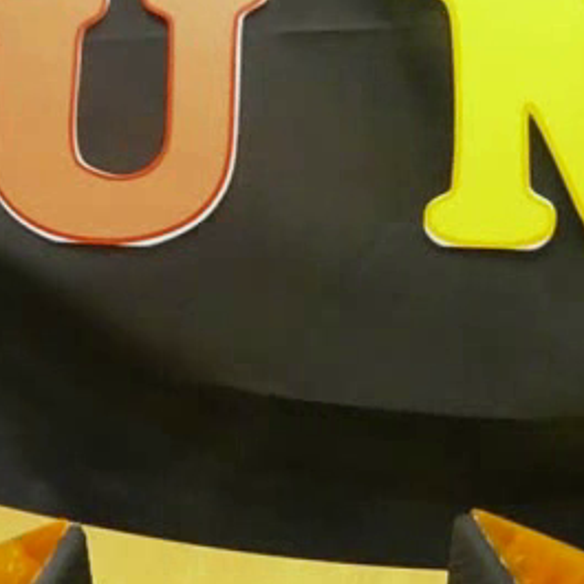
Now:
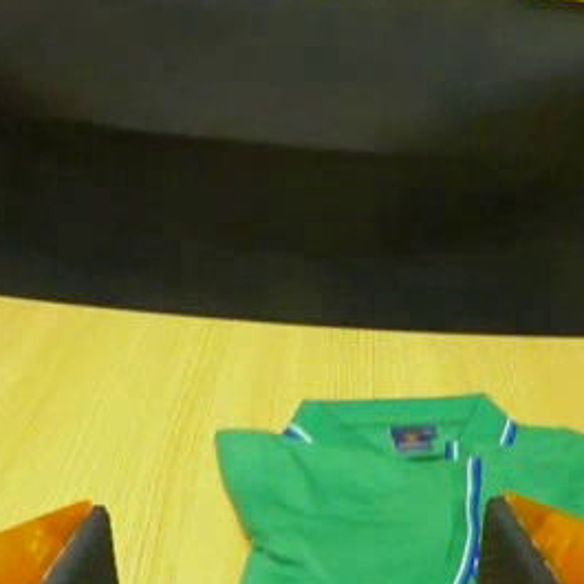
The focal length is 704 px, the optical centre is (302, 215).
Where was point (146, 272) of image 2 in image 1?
[306, 523]
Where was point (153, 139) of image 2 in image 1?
[314, 408]
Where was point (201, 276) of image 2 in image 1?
[360, 528]
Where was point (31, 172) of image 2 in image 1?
[195, 431]
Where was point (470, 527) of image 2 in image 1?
out of view
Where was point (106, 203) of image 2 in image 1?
[269, 463]
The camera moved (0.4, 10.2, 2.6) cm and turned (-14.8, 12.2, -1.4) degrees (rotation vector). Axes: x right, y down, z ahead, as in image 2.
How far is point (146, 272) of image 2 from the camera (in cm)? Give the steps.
Same point in image 1: (306, 523)
Lens distortion: too large to triangulate
Depth ≈ 61.9 cm
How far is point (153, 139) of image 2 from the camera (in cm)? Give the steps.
Same point in image 1: (314, 408)
Lens distortion: too large to triangulate
Depth ≈ 56.7 cm
